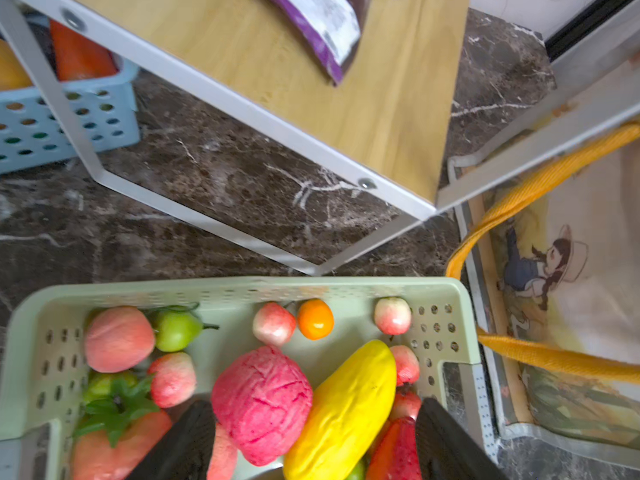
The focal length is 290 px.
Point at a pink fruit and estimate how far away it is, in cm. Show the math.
Position in the image: (260, 402)
Edge pixels: (235, 361), (293, 442)
Apparent size = √((293 − 235)² + (442 − 361)²) = 100 px
Physical size ≈ 6.4 cm
Distance = focal length × physical size / apparent size = 290 × 6.4 / 100 = 18.6 cm
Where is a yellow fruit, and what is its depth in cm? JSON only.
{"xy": [345, 420], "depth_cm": 21.1}
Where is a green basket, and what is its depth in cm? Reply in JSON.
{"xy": [216, 287], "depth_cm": 17.6}
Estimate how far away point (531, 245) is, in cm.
29.8
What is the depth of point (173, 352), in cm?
21.2
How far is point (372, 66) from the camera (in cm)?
14.5
